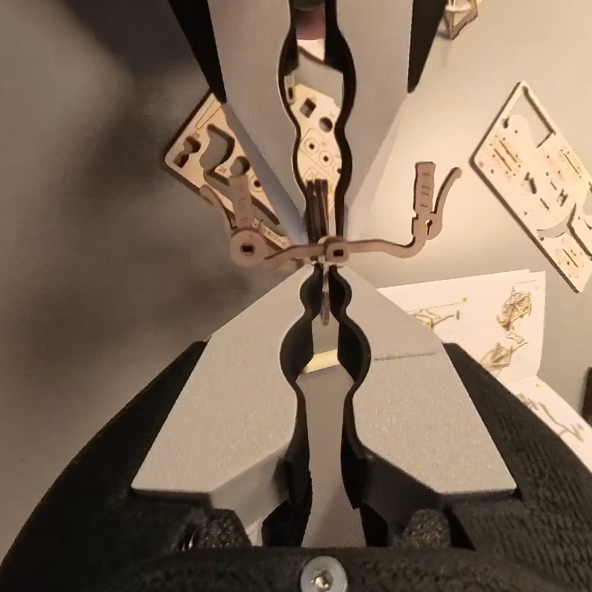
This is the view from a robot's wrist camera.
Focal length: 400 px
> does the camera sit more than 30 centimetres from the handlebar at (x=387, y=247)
No
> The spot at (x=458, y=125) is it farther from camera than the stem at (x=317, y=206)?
Yes
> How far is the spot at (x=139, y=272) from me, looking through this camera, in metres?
0.212 metres
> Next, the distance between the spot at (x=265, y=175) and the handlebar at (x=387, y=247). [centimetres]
5.3 centimetres
